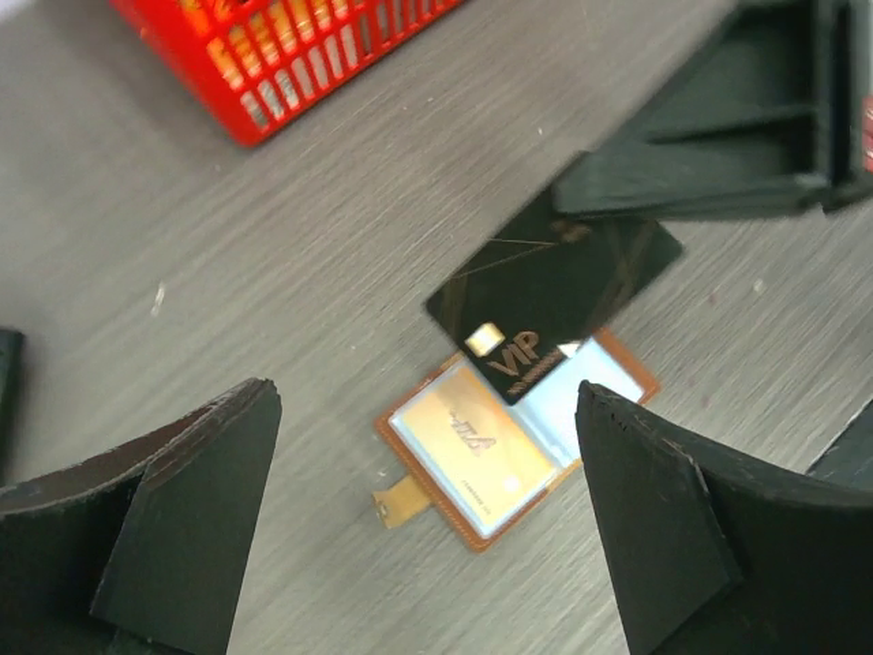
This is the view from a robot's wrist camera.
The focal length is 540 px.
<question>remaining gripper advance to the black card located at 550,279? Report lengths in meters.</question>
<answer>0.057 meters along the approach axis.</answer>
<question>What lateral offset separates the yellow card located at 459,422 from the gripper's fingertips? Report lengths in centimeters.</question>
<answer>Just about 1.7 centimeters right.</answer>
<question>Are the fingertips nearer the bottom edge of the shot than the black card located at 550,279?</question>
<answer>Yes.</answer>
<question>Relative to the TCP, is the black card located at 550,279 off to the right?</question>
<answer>Yes</answer>
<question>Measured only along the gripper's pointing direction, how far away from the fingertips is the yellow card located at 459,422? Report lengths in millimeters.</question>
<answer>About 88 millimeters.</answer>
